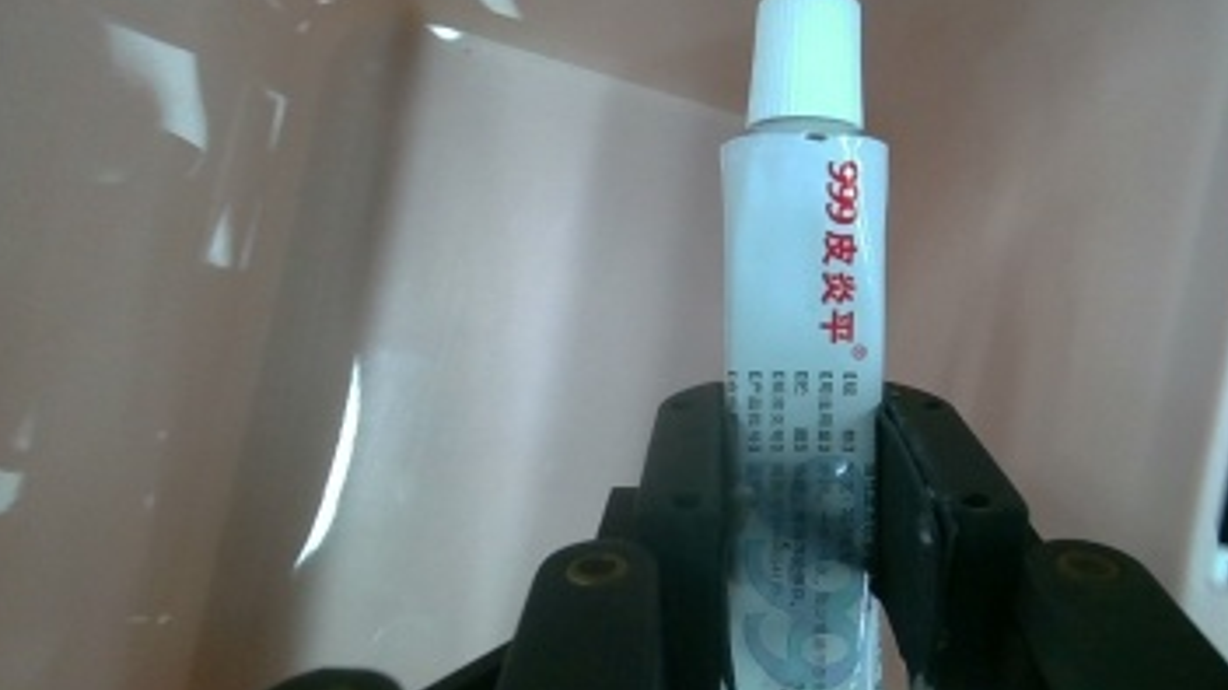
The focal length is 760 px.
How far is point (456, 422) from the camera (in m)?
0.191
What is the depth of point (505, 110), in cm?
19.0
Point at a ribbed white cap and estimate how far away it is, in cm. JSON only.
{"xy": [806, 40], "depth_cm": 9.8}
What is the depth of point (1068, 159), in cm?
13.4
